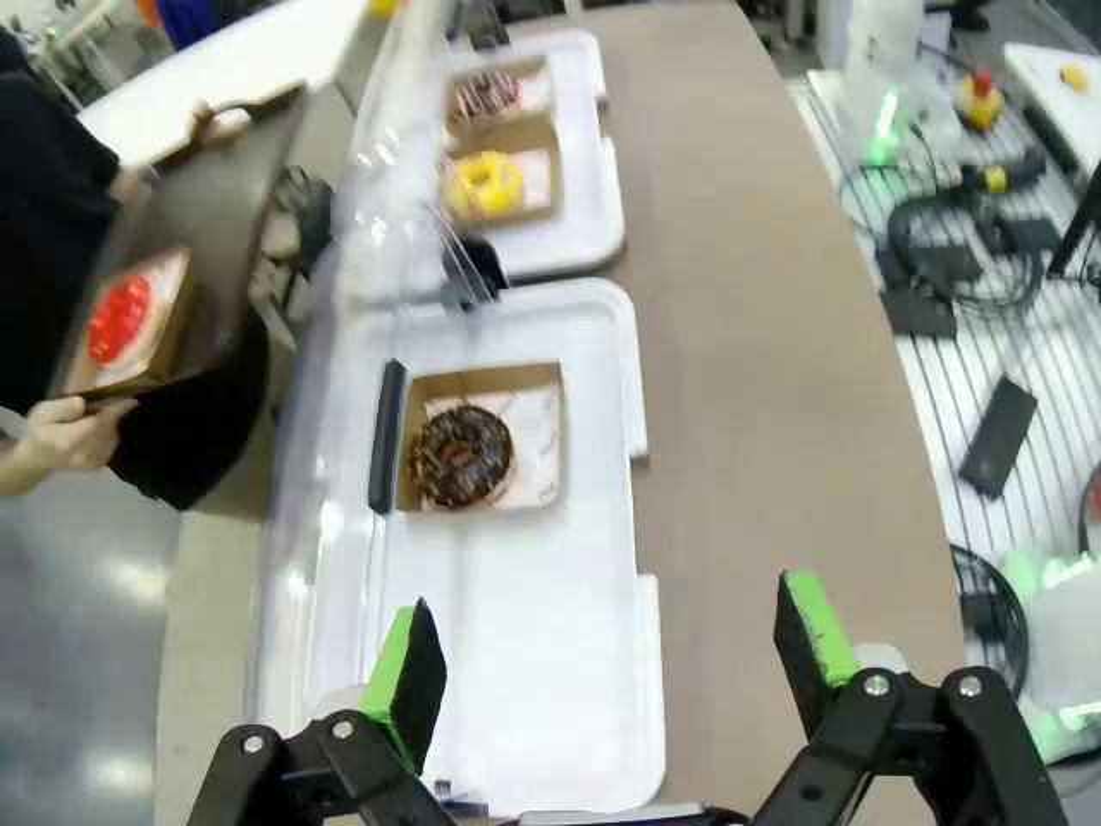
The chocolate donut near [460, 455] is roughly 9 cm across.
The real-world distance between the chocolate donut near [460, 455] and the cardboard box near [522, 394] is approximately 8 cm.
